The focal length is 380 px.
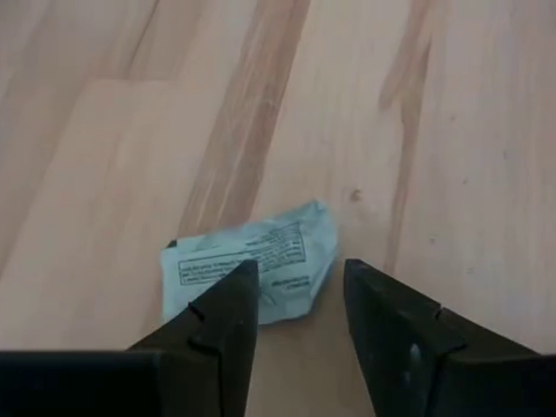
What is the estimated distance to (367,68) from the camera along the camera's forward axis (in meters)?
0.124

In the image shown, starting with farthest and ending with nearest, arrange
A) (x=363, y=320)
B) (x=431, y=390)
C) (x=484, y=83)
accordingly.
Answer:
(x=484, y=83), (x=363, y=320), (x=431, y=390)

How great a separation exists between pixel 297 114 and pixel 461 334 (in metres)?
0.084

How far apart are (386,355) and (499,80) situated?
0.088 meters

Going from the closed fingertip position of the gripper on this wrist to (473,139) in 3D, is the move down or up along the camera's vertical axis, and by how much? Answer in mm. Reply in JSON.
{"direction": "up", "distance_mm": 39}

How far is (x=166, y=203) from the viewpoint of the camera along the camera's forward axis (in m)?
0.125

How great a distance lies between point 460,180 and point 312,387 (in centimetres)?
7.1

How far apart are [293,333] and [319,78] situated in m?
0.082

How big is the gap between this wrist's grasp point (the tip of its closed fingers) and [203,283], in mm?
29

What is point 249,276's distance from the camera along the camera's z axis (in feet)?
0.301

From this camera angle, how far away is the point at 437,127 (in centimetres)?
11.3

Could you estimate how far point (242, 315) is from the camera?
0.076m

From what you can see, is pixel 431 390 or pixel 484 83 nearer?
pixel 431 390

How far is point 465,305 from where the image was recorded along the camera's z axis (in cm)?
9.8

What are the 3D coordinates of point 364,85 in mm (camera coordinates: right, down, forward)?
(28, -40, 123)

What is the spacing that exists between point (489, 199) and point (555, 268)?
0.074 feet

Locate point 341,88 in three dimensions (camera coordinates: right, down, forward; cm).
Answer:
(2.1, -3.9, 12.4)

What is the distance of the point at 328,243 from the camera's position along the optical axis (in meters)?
0.107

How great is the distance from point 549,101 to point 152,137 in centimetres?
12.5

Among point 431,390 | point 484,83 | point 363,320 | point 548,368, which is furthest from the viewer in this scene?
point 484,83

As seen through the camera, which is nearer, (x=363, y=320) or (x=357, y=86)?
(x=363, y=320)

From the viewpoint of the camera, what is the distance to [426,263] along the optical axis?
0.335 ft

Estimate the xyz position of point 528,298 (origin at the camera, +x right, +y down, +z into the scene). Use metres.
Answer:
(0.062, 0.022, 0.095)

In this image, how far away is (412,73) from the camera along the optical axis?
0.120 metres

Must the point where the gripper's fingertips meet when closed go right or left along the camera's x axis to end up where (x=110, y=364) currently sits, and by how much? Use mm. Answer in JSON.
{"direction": "left", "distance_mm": 22}

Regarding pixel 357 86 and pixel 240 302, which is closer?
pixel 240 302

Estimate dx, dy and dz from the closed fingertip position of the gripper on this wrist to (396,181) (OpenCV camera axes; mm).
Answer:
(28, -27, 1)
